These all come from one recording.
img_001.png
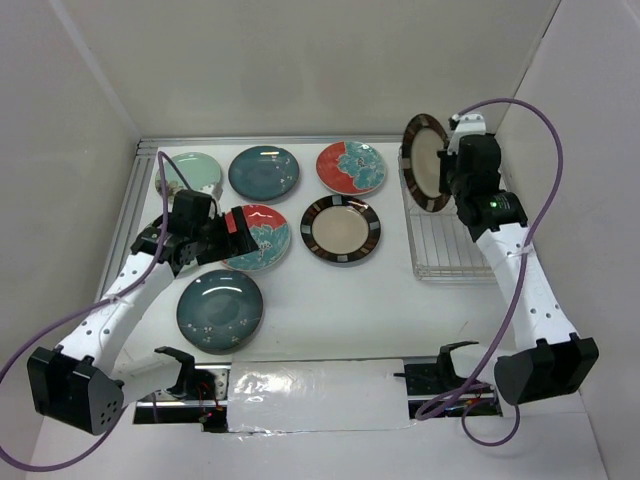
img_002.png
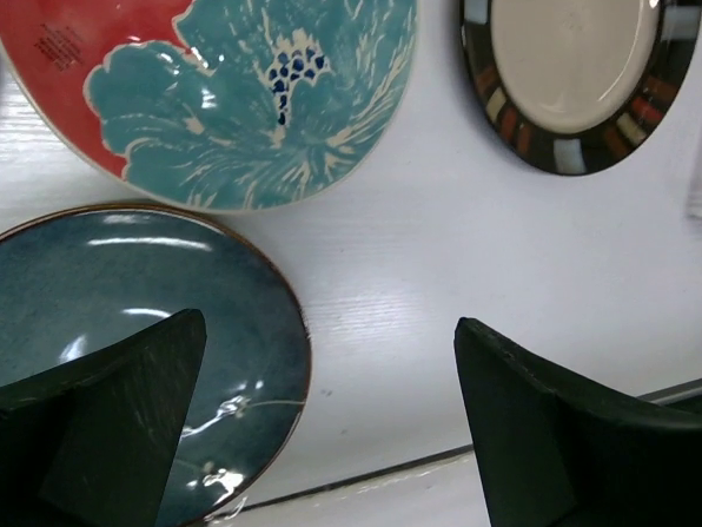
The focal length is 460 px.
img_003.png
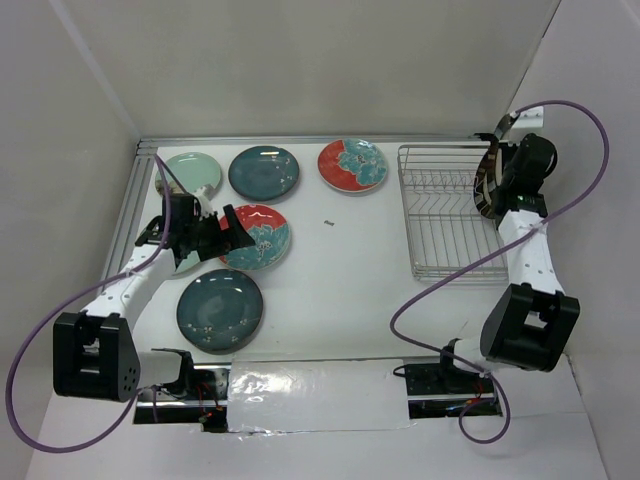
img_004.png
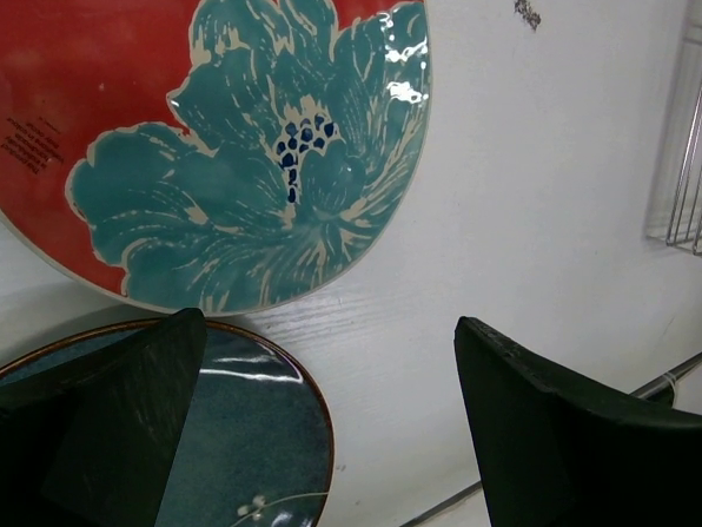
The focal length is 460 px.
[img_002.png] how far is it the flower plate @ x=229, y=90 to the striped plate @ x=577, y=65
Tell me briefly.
Straight line: 0.268 m.
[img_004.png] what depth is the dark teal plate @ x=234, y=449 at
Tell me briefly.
0.256 m from the camera.
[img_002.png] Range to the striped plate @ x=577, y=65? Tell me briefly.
Maybe 0.356 m.
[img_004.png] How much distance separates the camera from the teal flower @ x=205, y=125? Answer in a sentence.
It's 0.207 m away.
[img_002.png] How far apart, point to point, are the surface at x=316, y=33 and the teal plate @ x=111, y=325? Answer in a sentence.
That's roughly 0.205 m.
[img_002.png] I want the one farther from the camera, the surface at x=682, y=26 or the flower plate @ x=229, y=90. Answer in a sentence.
The surface at x=682, y=26, it's more distant.
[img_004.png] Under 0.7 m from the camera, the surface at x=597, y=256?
Yes.
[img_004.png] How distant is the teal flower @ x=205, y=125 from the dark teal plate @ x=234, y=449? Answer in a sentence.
My estimate is 0.173 m.
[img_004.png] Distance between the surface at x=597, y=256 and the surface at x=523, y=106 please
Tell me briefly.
Around 0.186 m.
